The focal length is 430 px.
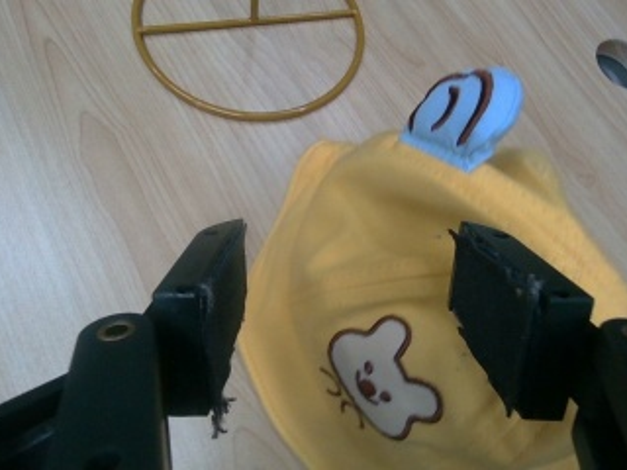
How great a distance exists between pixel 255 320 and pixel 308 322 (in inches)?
1.78

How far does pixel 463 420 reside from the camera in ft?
0.452

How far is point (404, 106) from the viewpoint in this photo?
297 millimetres

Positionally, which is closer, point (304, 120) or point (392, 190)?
point (392, 190)

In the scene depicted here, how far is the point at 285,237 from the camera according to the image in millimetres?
232

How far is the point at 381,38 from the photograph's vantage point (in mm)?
313

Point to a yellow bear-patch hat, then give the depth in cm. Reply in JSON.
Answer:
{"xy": [383, 255], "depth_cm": 16.7}

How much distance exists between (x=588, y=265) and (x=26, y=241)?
0.254m

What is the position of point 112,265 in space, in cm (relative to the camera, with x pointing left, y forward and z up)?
(11.0, 23.0, -1.7)

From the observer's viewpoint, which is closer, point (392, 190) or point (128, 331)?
point (128, 331)

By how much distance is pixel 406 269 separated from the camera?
159 mm

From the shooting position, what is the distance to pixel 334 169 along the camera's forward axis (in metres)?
0.190

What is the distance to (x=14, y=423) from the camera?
61 millimetres

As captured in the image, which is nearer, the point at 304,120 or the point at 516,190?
the point at 516,190

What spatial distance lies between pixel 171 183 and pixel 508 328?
0.216m

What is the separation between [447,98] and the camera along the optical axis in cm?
15.1

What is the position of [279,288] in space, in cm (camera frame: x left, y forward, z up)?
(1.7, 21.2, -2.7)

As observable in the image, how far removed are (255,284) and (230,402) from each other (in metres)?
0.061
